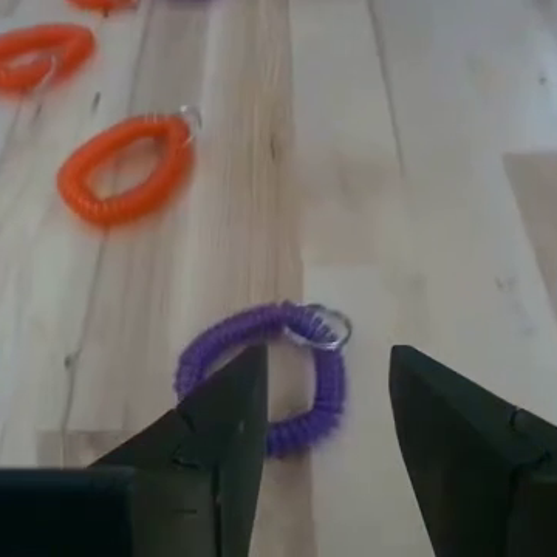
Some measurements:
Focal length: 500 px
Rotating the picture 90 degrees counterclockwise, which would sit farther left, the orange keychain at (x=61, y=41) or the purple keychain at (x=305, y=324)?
the orange keychain

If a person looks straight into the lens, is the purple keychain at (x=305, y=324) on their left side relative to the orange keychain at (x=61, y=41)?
yes

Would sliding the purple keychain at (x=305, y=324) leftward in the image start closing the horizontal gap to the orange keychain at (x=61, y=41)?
yes

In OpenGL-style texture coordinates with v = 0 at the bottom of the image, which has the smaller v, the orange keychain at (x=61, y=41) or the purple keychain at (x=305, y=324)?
the purple keychain

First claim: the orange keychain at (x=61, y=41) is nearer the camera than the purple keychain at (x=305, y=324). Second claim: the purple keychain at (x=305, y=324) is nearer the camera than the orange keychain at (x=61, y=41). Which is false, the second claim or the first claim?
the first claim

